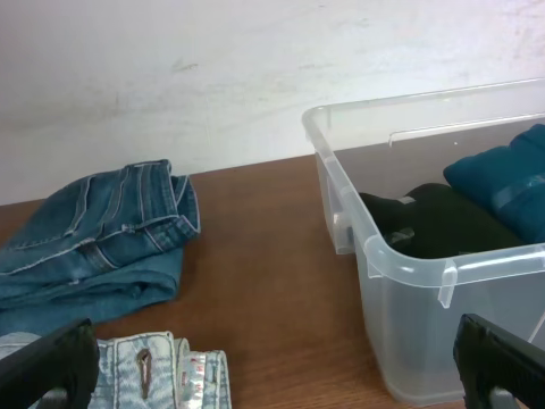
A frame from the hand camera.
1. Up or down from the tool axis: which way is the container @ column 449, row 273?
down
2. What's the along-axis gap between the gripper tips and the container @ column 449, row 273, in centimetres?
roughly 6.4 cm
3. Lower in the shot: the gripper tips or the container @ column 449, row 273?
the gripper tips
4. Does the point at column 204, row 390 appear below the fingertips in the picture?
yes
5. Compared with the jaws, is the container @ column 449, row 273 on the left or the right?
right
